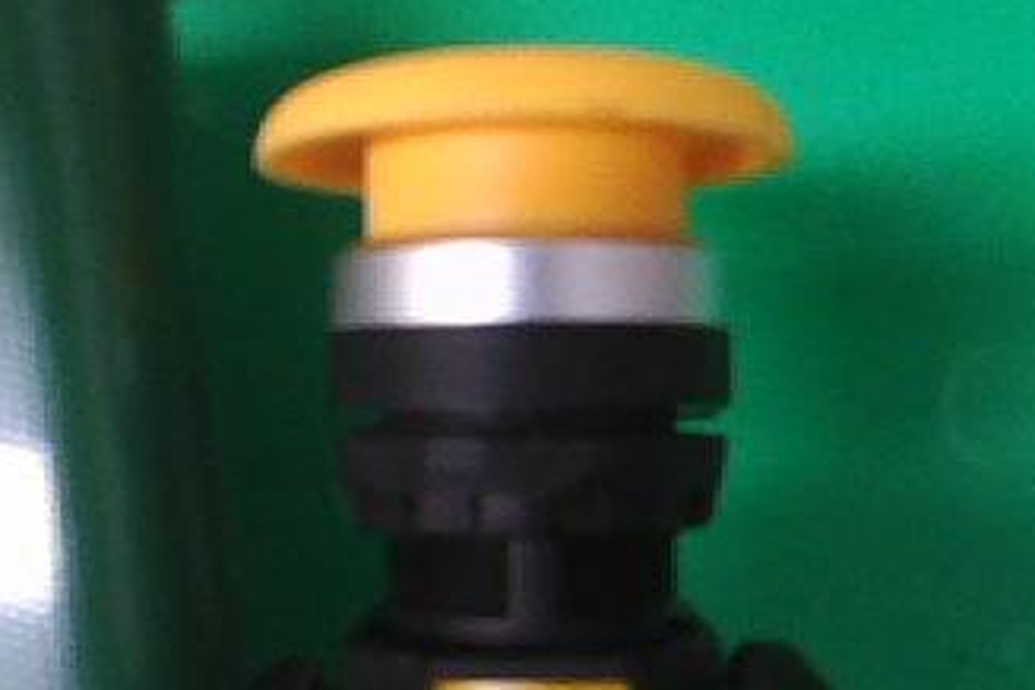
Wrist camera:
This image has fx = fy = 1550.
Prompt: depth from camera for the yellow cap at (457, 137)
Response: 101 millimeters

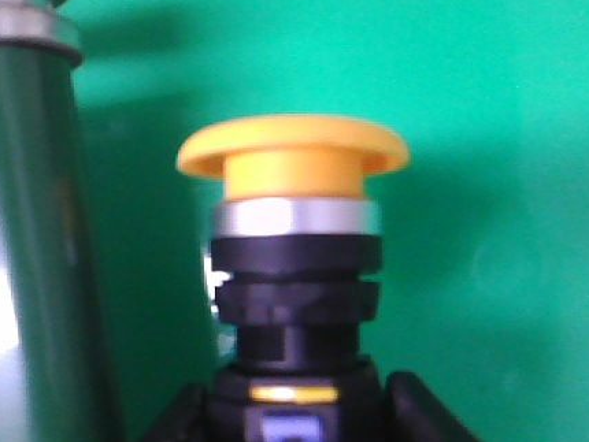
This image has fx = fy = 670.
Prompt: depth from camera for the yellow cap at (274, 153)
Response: 106 millimeters

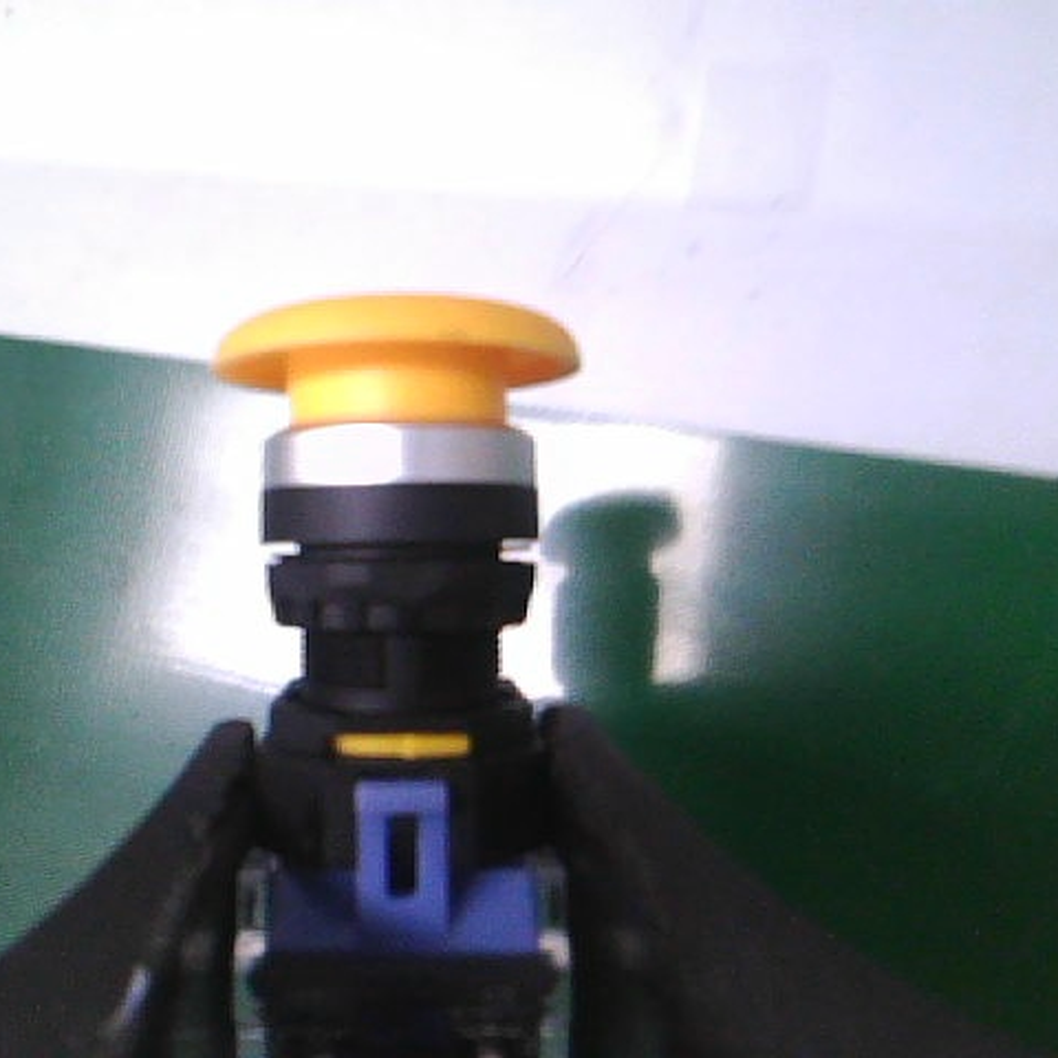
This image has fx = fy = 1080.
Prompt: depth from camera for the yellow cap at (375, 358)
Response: 103 millimeters

